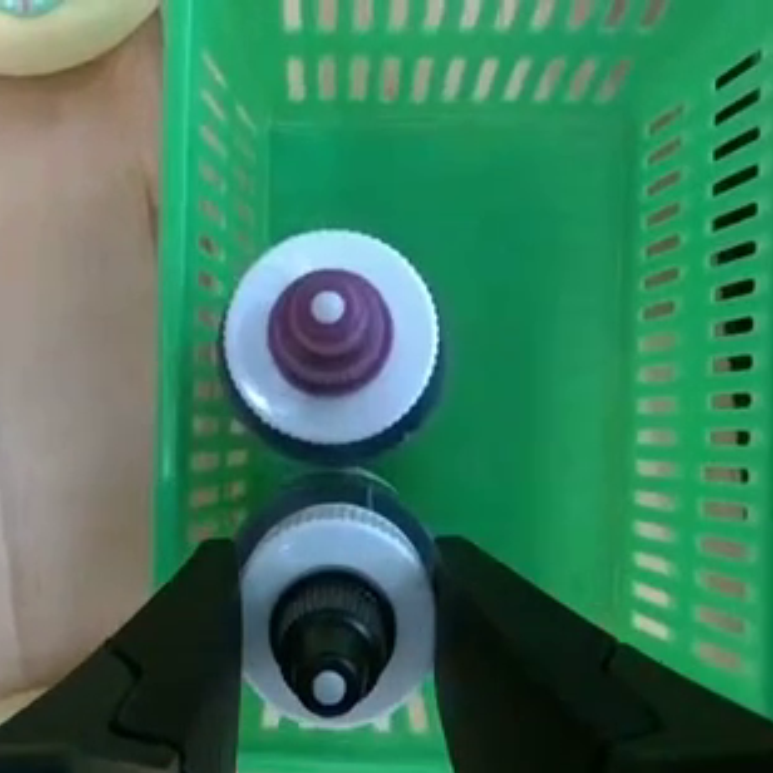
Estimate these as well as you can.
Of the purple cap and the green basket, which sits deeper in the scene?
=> the green basket
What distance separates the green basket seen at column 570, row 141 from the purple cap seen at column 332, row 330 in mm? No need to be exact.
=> 130 mm
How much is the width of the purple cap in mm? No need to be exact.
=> 16 mm
